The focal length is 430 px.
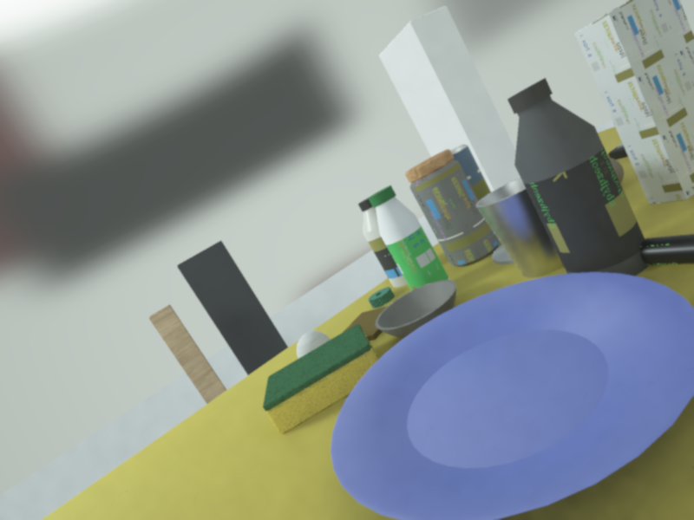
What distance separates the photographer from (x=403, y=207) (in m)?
0.493

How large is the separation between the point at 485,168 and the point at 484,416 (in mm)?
1441

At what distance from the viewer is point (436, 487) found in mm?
227

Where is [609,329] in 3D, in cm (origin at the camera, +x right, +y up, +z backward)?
(16.7, -4.5, -27.6)

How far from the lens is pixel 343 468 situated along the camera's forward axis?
26.7 centimetres

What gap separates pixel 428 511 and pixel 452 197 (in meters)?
0.393

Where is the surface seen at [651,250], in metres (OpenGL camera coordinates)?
(0.226, 0.007, -0.322)

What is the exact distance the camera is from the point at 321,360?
425 mm

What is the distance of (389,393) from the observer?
1.123 feet

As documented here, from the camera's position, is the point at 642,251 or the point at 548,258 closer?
the point at 642,251

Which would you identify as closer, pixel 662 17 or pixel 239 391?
pixel 662 17

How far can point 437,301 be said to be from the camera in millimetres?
475

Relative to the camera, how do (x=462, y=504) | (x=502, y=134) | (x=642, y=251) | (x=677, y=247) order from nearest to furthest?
(x=462, y=504) → (x=677, y=247) → (x=642, y=251) → (x=502, y=134)

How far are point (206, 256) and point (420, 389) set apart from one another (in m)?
2.380

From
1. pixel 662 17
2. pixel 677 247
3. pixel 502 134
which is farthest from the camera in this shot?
pixel 502 134

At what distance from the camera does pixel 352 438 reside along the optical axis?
299 mm

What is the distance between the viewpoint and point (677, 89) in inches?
15.65

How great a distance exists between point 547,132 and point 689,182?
18.9 centimetres

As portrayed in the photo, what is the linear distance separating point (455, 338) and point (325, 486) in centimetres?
15.8

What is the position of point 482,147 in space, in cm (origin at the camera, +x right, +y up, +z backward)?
(49.5, 41.0, -157.8)

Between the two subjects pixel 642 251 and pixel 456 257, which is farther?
pixel 456 257

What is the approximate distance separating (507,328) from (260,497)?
23.2 centimetres

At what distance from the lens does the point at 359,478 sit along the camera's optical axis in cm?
25.3
